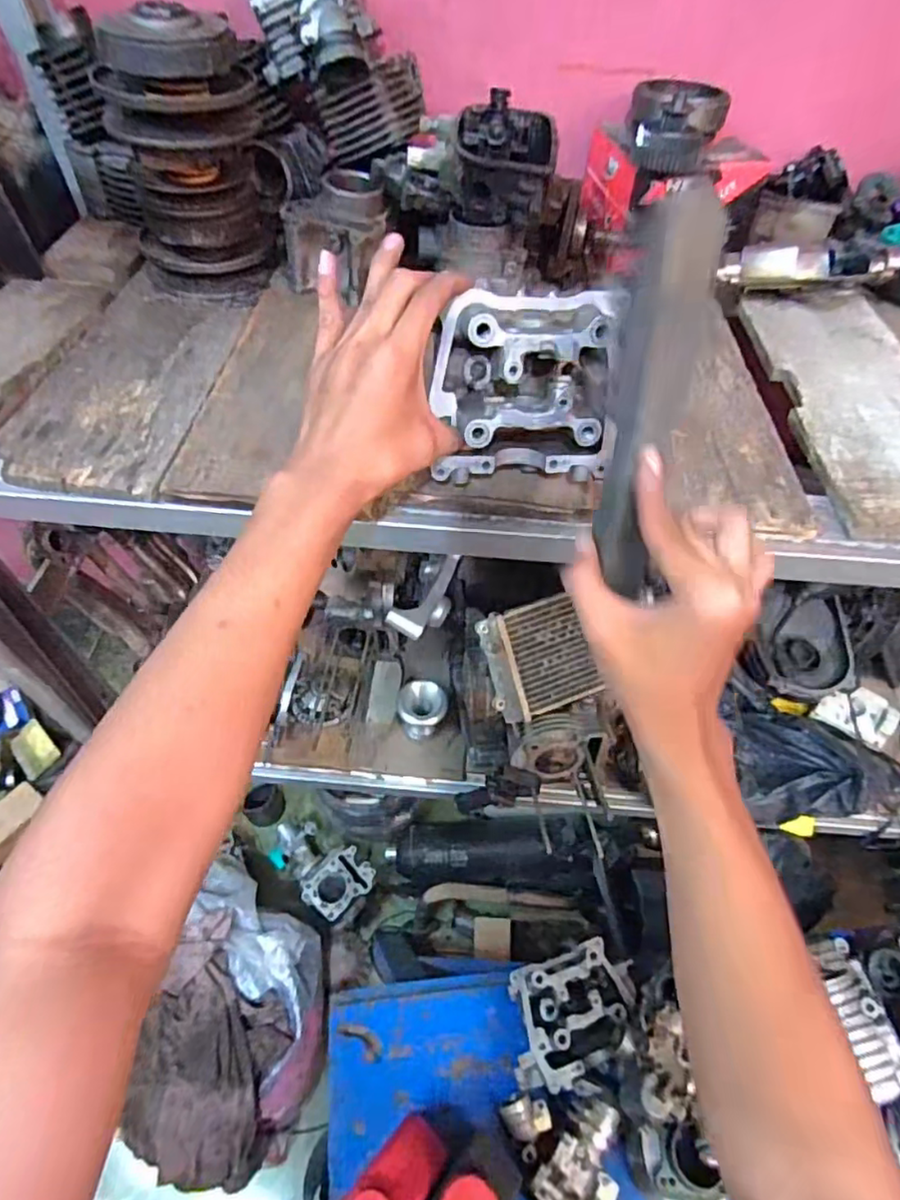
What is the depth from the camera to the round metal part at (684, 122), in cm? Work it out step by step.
Edge pixels: (625, 121), (725, 121)
Real size across the line of sight ≈ 11.2 cm
Size in the image = 725 - 625 = 100 px
Focal length ≈ 620 px
Distance = focal length * real size / size in the image = 620 * 11.2 / 100 = 69.4 cm
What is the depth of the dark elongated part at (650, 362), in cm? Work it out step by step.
Edge pixels: (692, 178), (614, 591)
Real size across the line of sight ≈ 22.4 cm
Size in the image = sqrt((692 - 614)^2 + (591 - 178)^2) = 420 px
Distance = focal length * real size / size in the image = 620 * 22.4 / 420 = 33.1 cm
